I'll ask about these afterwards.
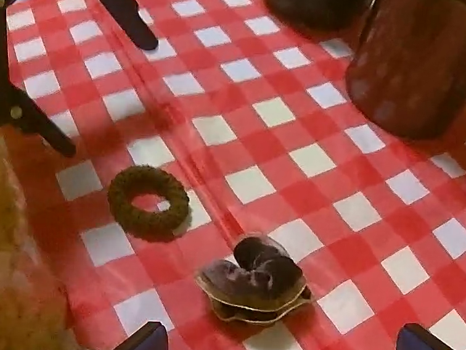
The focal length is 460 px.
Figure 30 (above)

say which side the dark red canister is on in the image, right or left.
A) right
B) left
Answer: A
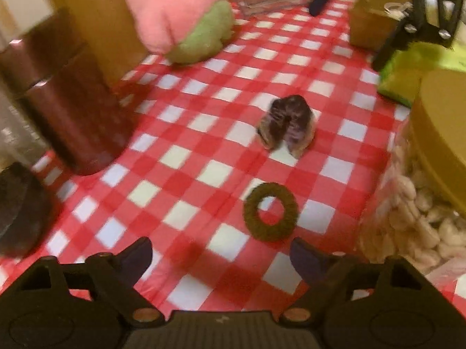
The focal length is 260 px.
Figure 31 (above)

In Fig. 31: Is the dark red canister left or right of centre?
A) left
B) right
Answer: A
